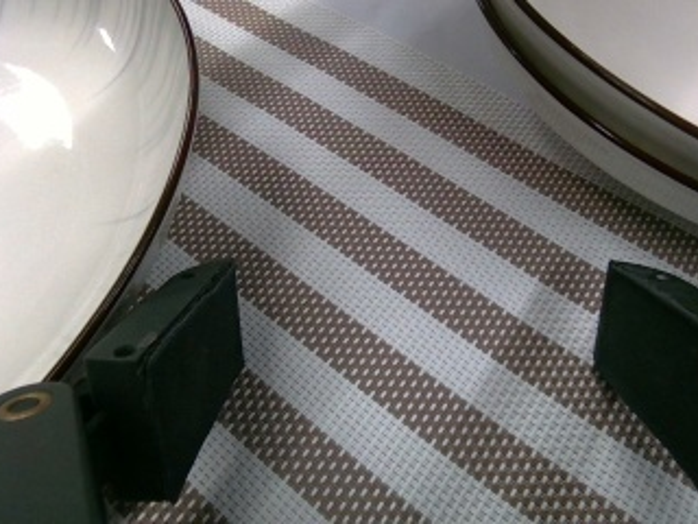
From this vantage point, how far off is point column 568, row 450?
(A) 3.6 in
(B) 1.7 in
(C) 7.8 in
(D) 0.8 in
A

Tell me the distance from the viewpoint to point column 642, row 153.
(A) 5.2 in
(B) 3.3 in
B

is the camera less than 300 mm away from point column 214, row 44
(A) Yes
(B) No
A

